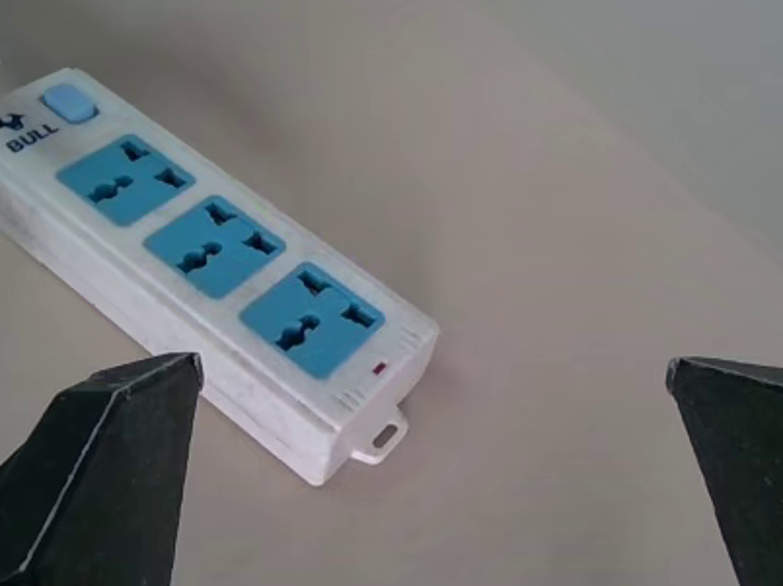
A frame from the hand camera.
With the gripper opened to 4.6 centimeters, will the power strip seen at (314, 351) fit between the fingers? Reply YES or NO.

NO.

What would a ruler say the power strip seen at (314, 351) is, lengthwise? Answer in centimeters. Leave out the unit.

19

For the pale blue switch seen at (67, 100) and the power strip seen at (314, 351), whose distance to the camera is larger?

pale blue switch

